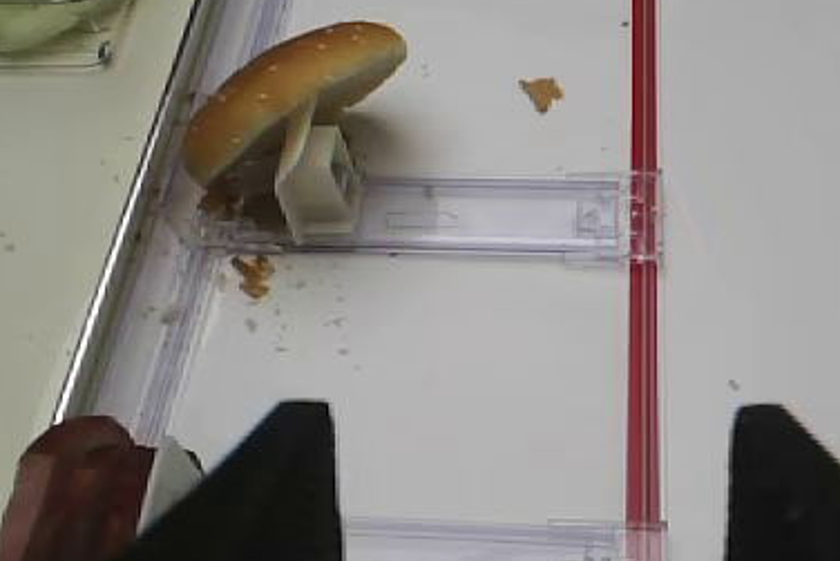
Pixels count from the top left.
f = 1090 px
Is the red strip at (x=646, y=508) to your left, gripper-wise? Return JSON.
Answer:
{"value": false}
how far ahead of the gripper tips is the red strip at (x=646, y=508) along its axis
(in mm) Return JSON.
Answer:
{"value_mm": 182}
